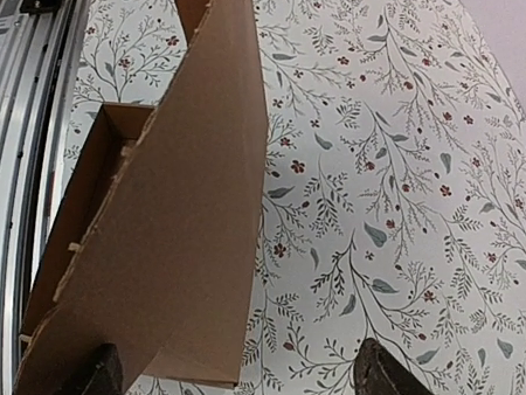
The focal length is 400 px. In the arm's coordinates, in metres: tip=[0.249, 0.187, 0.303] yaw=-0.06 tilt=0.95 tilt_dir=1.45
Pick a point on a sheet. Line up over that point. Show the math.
Sheet: pixel (414, 229)
Where the gripper would land: (212, 364)
Gap right in the picture ≈ 0.237 m
Gap up in the picture ≈ 0.137 m
Picture right, in the arm's axes = (cos(yaw), sin(yaw)) = (cos(-0.06), sin(-0.06)) = (0.998, -0.060)
Picture up, in the arm's axes = (-sin(yaw), cos(yaw)) = (0.060, 0.998)
Move = gap right × picture right + gap up × picture up = 0.237 × (0.998, -0.060) + 0.137 × (0.060, 0.998) = (0.245, 0.123) m
Goal = tip + move = (0.249, 0.187) + (0.245, 0.123) = (0.494, 0.310) m
Length of the move = √(0.245² + 0.123²) = 0.274 m
Lined up before the move (within 0.02 m)? 0.274 ≥ 0.02, so no
